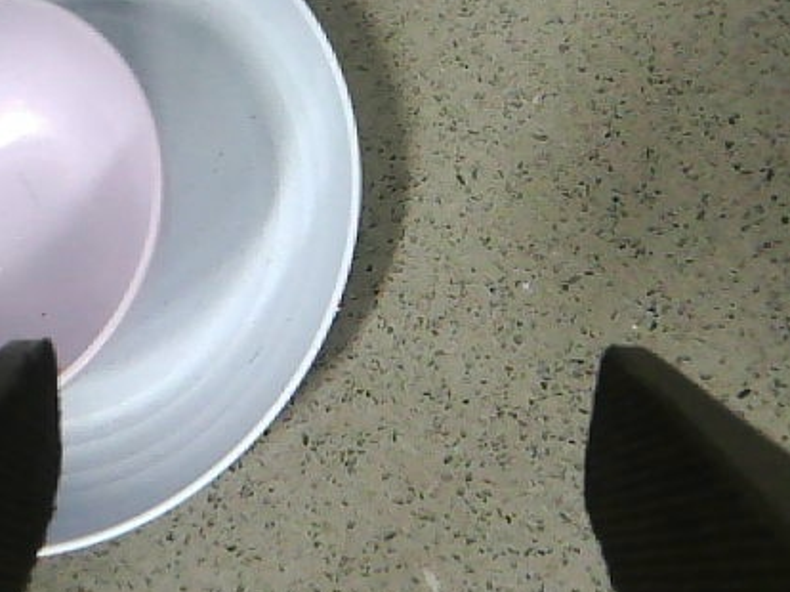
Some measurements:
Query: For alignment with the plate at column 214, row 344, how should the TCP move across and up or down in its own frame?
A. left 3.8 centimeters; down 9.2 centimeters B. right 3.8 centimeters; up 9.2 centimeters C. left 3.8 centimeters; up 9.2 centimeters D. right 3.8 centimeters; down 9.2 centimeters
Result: A.
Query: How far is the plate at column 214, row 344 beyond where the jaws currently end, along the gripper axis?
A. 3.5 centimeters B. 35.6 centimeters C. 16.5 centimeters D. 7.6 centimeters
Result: C.
